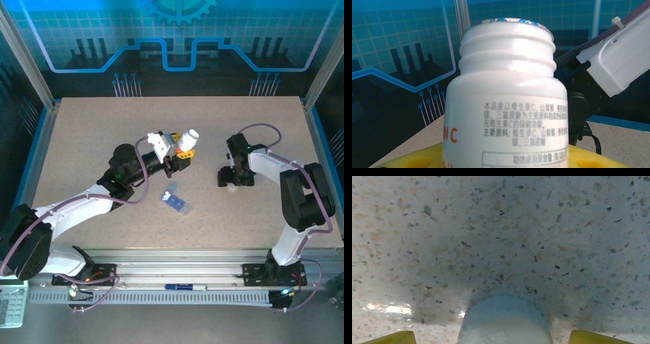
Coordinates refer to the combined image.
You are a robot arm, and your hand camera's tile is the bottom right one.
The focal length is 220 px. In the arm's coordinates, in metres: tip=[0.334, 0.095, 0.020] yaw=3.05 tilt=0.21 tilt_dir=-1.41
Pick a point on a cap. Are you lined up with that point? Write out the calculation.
Cap: at (504, 341)
Where the gripper would land: (491, 341)
Error right in the picture: about 0.006 m
Error up in the picture: about 0.005 m
Picture right, in the arm's axes = (cos(yaw), sin(yaw)) = (cos(3.05), sin(3.05)) = (-0.996, 0.091)
Picture up, in the arm's axes = (-sin(yaw), cos(yaw)) = (-0.091, -0.996)
Move = error right * picture right + error up * picture up = 0.006 * (-0.996, 0.091) + 0.005 * (-0.091, -0.996) = (-0.006, -0.004) m
New position = tip + move = (0.334, 0.095) + (-0.006, -0.004) = (0.328, 0.091) m
Length of the move = sqrt((-0.006)^2 + (-0.004)^2) = 0.007 m
Lined up (within 0.02 m)? 0.007 < 0.02, so yes
